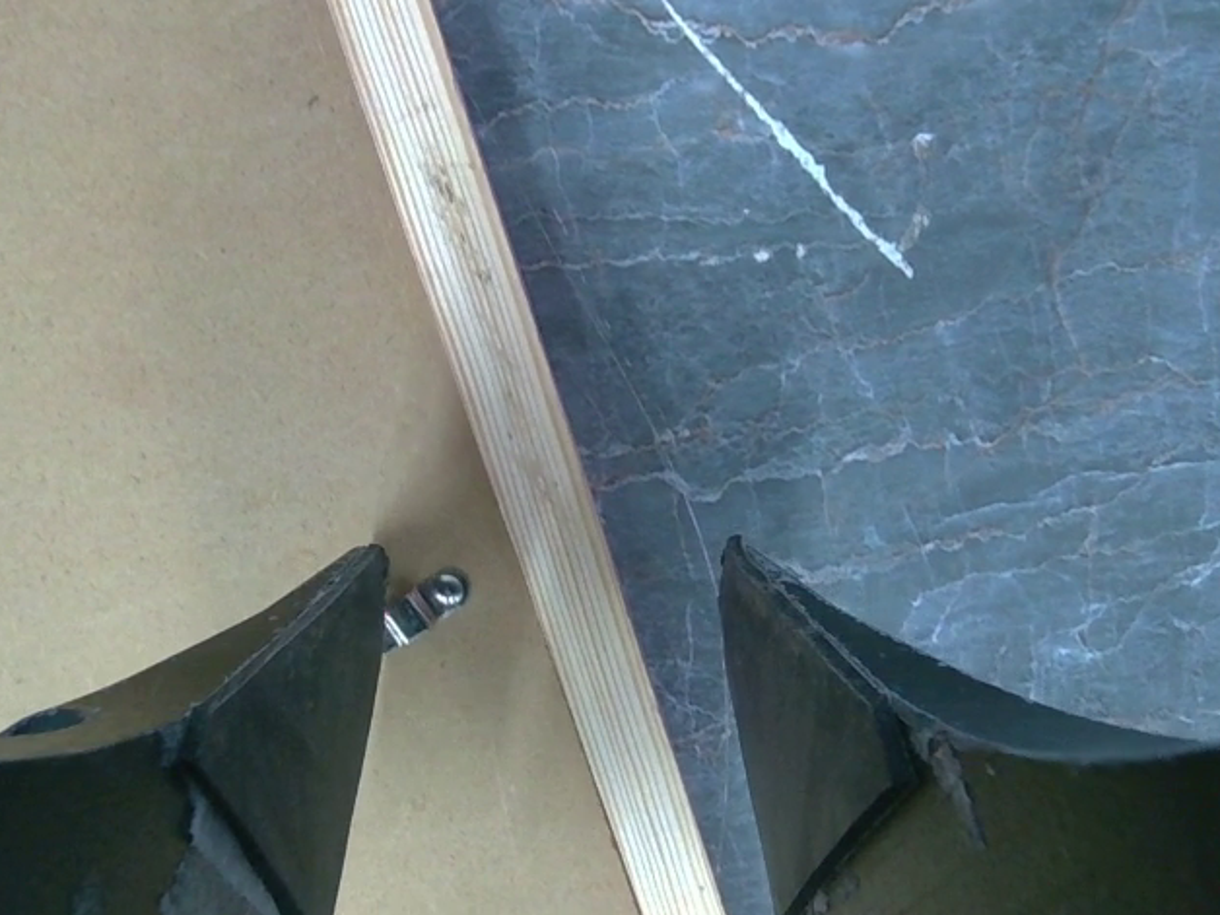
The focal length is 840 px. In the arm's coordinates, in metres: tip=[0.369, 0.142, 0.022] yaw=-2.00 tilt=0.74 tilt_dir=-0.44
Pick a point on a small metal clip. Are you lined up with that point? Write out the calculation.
Small metal clip: pixel (436, 597)
Where the gripper would land if it went straight down: (552, 563)
Offset right in the picture ~ -0.021 m
Offset up in the picture ~ -0.009 m
Picture right, in the arm's axes = (cos(yaw), sin(yaw)) = (cos(-2.00), sin(-2.00)) = (-0.416, -0.909)
Picture up, in the arm's axes = (-sin(yaw), cos(yaw)) = (0.909, -0.416)
Move = offset right * picture right + offset up * picture up = -0.021 * (-0.416, -0.909) + (-0.009) * (0.909, -0.416) = (0.001, 0.023) m
New position = tip + move = (0.369, 0.142) + (0.001, 0.023) = (0.370, 0.165) m
Distance to move = sqrt(0.001**2 + 0.023**2) = 0.023 m
Lined up (within 0.02 m)? 0.023 >= 0.02, so no
